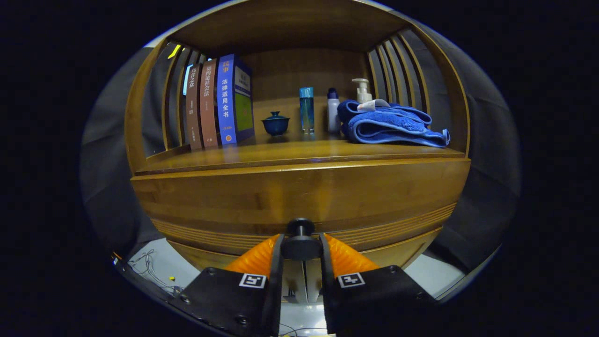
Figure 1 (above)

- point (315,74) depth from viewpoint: 15.4 inches
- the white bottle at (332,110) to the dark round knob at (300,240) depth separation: 9.6 inches
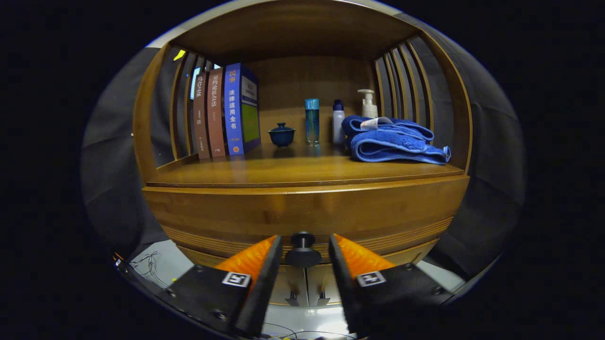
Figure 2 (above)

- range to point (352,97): 17.0 inches
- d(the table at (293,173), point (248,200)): 2.6 inches
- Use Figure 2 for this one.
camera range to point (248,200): 5.7 inches
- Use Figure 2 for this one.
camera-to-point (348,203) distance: 5.9 inches
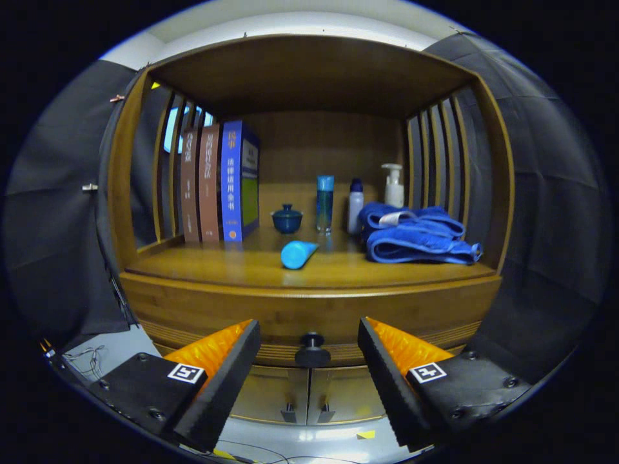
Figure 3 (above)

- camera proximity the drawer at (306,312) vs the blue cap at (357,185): The drawer
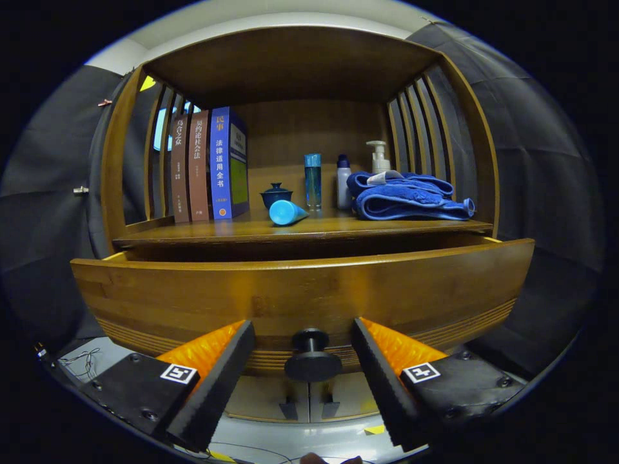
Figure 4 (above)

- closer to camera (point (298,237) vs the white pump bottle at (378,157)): Point (298,237)
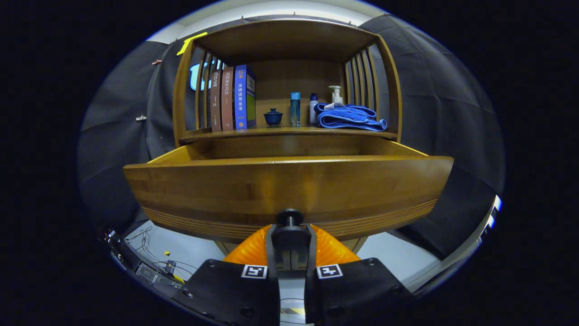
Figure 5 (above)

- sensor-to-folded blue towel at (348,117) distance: 12.7 inches
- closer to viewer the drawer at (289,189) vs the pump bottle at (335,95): The drawer
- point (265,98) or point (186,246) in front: Point (186,246)
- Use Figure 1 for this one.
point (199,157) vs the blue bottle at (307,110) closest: Point (199,157)
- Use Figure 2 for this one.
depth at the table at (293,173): 7.3 inches
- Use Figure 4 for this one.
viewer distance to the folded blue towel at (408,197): 10.2 inches
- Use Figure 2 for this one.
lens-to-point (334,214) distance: 6.0 inches
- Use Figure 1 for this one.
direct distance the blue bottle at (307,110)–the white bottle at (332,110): 2.6 inches
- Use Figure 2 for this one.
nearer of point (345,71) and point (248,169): Point (248,169)
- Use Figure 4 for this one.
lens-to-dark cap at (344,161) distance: 17.5 inches
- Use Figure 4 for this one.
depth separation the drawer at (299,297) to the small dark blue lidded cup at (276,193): 11.5 inches
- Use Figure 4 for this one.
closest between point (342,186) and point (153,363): Point (153,363)
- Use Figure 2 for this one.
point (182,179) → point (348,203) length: 8.9 inches
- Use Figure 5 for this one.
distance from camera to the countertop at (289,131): 11.2 inches
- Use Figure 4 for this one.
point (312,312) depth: 5.3 inches
